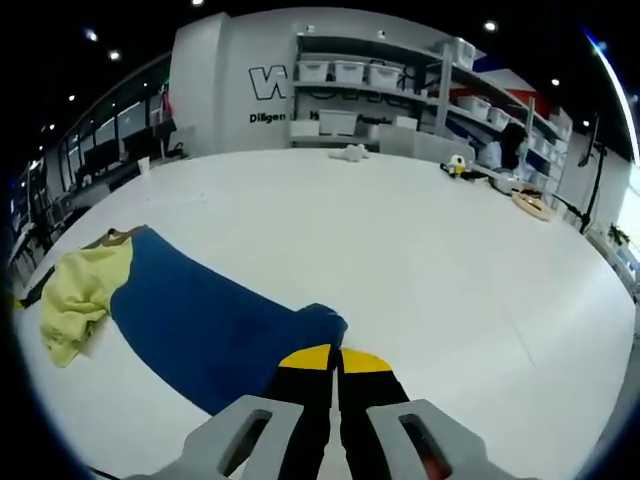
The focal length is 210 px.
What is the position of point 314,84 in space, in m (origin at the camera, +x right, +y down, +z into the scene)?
(-0.152, -1.497, 1.466)

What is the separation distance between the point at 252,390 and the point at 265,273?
5.19 inches

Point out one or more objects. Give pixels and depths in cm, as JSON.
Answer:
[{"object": "blue sleeve", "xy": [210, 325], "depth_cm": 16.1}]

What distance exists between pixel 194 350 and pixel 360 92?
8.998ft

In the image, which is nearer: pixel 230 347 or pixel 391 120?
pixel 230 347

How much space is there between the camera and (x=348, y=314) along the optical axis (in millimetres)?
189

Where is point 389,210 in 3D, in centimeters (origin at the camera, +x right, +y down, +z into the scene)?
(10.8, -7.5, 37.9)

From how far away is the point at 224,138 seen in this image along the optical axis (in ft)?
7.136

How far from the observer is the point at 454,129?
222.6 cm

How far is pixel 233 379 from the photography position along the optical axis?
0.125 metres

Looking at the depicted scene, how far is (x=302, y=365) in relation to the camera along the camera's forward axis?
90 millimetres

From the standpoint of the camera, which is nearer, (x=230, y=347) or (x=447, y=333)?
(x=230, y=347)

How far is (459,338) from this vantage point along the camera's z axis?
0.538ft

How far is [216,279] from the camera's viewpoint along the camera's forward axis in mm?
202

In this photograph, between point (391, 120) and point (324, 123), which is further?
point (391, 120)

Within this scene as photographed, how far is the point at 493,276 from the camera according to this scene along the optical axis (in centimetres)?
23.9

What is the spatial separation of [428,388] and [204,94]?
2868mm

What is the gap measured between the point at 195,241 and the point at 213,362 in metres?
0.201
